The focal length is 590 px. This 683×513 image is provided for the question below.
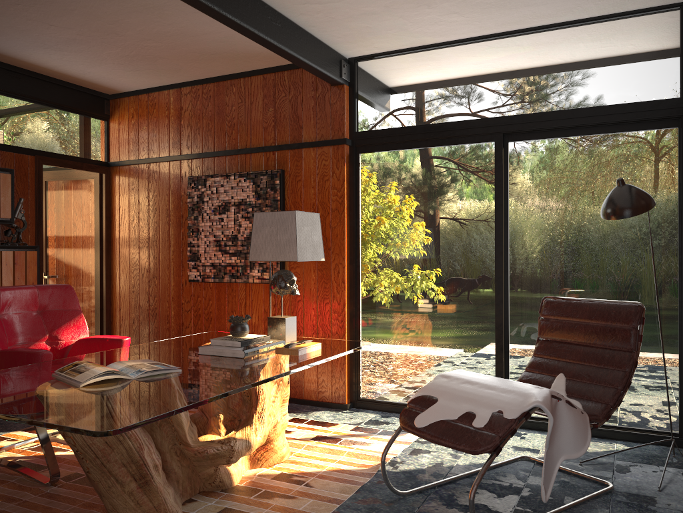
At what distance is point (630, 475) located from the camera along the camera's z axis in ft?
9.85

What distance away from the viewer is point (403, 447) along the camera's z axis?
11.3 feet

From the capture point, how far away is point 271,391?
315cm

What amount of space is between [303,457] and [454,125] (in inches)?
92.3

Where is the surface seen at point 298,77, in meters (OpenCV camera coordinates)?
(-0.33, -1.35, 4.48)

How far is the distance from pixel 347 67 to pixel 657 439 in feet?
10.4

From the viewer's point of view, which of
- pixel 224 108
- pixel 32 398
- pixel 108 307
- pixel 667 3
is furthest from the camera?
pixel 108 307

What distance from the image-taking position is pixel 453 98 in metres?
4.03

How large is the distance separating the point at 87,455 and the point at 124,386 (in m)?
0.29

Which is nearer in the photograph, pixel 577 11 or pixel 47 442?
pixel 47 442

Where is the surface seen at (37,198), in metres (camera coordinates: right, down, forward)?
(-2.42, -0.46, 4.70)

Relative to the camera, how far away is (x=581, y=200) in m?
3.72

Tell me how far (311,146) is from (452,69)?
114 centimetres

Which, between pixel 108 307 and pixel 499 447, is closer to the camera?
pixel 499 447

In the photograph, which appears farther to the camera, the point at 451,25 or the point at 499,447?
the point at 451,25

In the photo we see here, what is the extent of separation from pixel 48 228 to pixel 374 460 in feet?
12.9

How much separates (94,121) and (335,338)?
9.61 ft

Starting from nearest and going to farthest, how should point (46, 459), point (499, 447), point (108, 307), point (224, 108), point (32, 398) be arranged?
point (32, 398) → point (499, 447) → point (46, 459) → point (224, 108) → point (108, 307)

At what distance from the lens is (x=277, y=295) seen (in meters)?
4.57

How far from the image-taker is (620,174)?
3617mm

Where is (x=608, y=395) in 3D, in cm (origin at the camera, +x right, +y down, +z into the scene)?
(128, 67, 284)

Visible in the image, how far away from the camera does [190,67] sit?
458 cm

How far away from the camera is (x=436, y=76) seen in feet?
13.4
